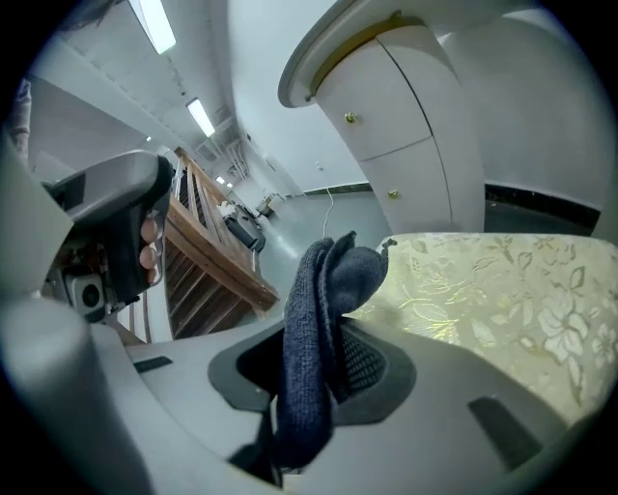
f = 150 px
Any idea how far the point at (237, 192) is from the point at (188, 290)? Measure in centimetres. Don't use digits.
three hundred six centimetres
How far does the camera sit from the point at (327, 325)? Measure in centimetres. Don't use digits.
eight centimetres
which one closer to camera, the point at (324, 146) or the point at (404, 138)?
the point at (404, 138)
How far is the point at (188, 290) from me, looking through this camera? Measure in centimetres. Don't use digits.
one hundred thirty-one centimetres
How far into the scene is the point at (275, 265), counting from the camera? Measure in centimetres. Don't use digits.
one hundred fifty centimetres
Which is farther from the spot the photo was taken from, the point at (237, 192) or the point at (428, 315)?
the point at (237, 192)
